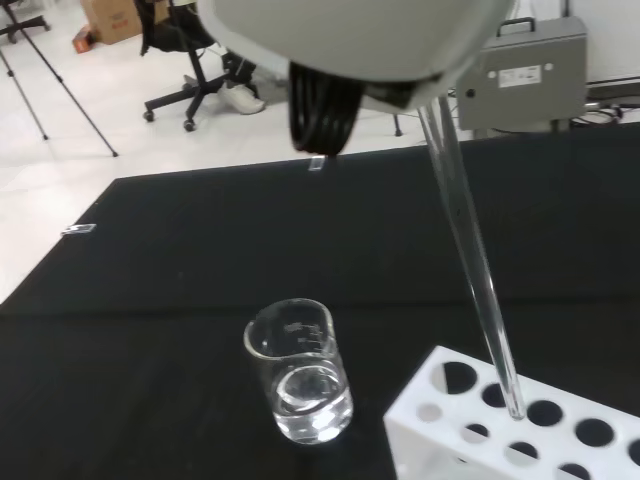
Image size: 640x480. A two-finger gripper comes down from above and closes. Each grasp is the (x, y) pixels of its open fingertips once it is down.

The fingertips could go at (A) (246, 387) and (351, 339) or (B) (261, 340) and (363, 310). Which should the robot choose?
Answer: A

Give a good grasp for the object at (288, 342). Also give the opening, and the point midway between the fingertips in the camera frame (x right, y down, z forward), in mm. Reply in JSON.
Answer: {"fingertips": [[240, 373], [350, 338]], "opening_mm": 89, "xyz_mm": [-21, 89, 473]}

